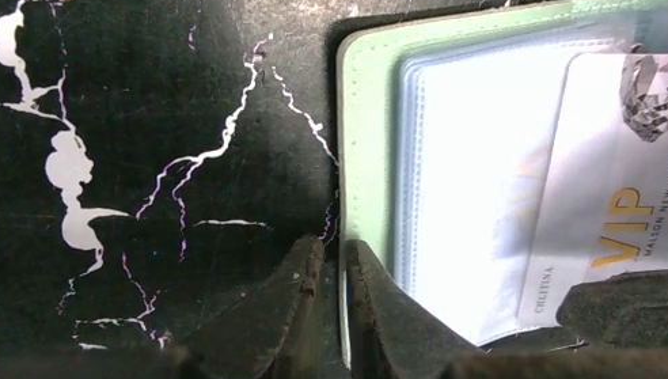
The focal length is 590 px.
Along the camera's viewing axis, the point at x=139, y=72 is 11.1 cm out.
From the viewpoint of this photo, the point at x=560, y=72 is 13.8 cm away.
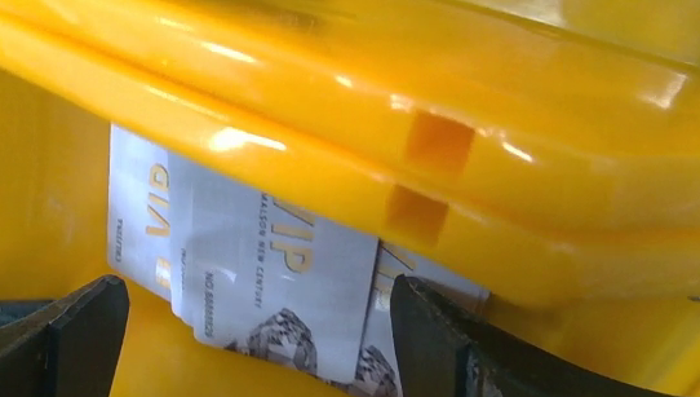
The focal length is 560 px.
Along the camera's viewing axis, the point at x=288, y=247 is 15.2 cm out.
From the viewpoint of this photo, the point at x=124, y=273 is 18.3 cm away.
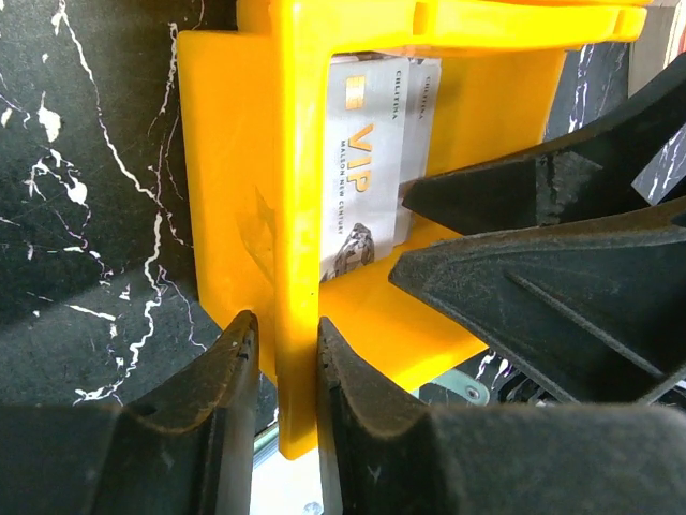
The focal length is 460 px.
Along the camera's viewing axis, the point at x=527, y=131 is 22.7 cm out.
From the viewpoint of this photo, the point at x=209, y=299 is 17.1 cm away.
